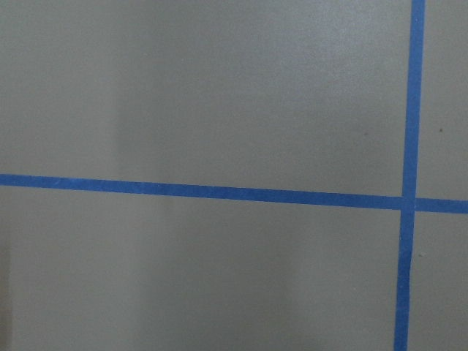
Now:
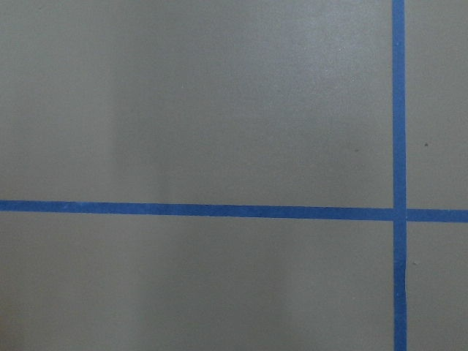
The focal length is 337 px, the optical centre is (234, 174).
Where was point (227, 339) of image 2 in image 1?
[221, 325]
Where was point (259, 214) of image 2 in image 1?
[260, 198]
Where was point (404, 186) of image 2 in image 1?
[414, 174]
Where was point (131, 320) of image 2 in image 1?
[123, 302]
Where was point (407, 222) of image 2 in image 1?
[415, 212]
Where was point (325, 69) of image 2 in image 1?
[337, 45]
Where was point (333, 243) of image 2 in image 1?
[336, 230]
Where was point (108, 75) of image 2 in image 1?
[104, 44]
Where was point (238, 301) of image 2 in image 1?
[233, 287]
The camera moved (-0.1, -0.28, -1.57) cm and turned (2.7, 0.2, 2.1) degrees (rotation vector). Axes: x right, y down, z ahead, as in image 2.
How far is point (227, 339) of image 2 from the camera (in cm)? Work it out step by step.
In image 1: (221, 325)
Lens distortion: small
Corrected for the turn = (221, 325) rotated by (-2.7, -0.2, -2.1) degrees = (225, 345)
Disparity in y = 345 − 339 = 6 px, too small to triangulate
Depth ≈ 28.1 cm
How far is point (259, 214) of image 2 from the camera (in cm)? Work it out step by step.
In image 1: (260, 198)
Lens distortion: small
Corrected for the turn = (260, 198) rotated by (-2.7, -0.2, -2.1) degrees = (260, 213)
Disparity in x = 260 − 259 = 1 px, too small to triangulate
Depth ≈ 28.6 cm
